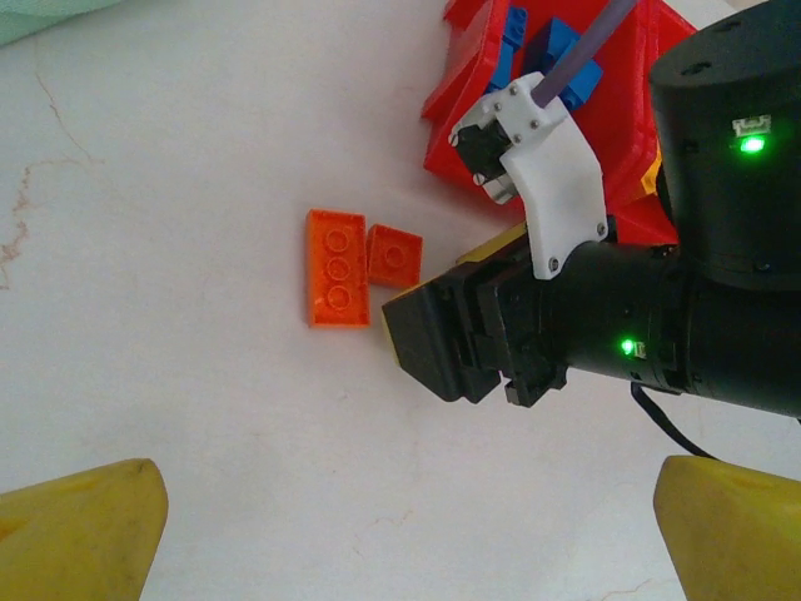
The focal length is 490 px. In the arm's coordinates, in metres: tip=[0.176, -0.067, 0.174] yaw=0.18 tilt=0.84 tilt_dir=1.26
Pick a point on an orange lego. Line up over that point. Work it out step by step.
Orange lego: pixel (338, 257)
Spot straight below the gripper: (249, 454)
Offset right in the picture ≈ 0.039 m
Offset up in the picture ≈ 0.103 m
Picture right, in the arm's axes = (cos(yaw), sin(yaw)) = (cos(0.18), sin(0.18)) = (0.984, 0.179)
Picture up, in the arm's axes = (-sin(yaw), cos(yaw)) = (-0.179, 0.984)
Move = offset right * picture right + offset up * picture up = 0.039 * (0.984, 0.179) + 0.103 * (-0.179, 0.984) = (0.020, 0.108) m
Goal = tip + move = (0.176, -0.067) + (0.020, 0.108) = (0.196, 0.041) m
Length of the move = sqrt(0.020^2 + 0.108^2) = 0.110 m
Already lined up (within 0.02 m)? 0.110 >= 0.02, so no
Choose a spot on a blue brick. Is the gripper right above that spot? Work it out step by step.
Blue brick: pixel (516, 30)
Spot straight below the gripper: (249, 454)
Offset right in the picture ≈ 0.160 m
Offset up in the picture ≈ 0.289 m
Picture right, in the arm's axes = (cos(yaw), sin(yaw)) = (cos(0.18), sin(0.18)) = (0.984, 0.179)
Picture up, in the arm's axes = (-sin(yaw), cos(yaw)) = (-0.179, 0.984)
Move = offset right * picture right + offset up * picture up = 0.160 * (0.984, 0.179) + 0.289 * (-0.179, 0.984) = (0.106, 0.313) m
Goal = tip + move = (0.176, -0.067) + (0.106, 0.313) = (0.282, 0.246) m
Length of the move = sqrt(0.106^2 + 0.313^2) = 0.330 m
Lined up (within 0.02 m)? 0.330 >= 0.02, so no
